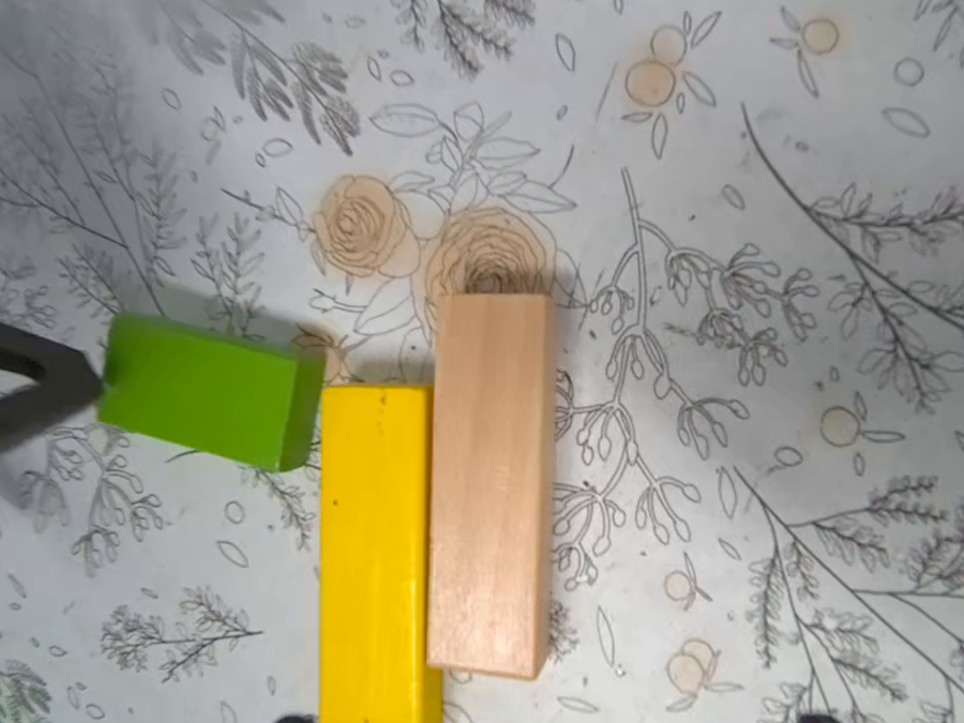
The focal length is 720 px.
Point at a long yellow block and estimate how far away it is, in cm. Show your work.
Pixel: (381, 686)
Edge pixels: (320, 575), (426, 575)
Apparent span = 426 - 320 = 106 px
Physical span ≈ 2.9 cm
Depth = focal length · physical span / apparent span = 720 · 2.9 / 106 = 19.7 cm
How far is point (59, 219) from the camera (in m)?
0.23
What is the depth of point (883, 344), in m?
0.17
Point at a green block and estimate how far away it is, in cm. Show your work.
Pixel: (224, 395)
Edge pixels: (196, 448), (221, 336)
Apparent span = √((221 - 196)² + (448 - 336)²) = 115 px
Physical span ≈ 3.0 cm
Depth = focal length · physical span / apparent span = 720 · 3.0 / 115 = 18.8 cm
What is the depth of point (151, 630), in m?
0.22
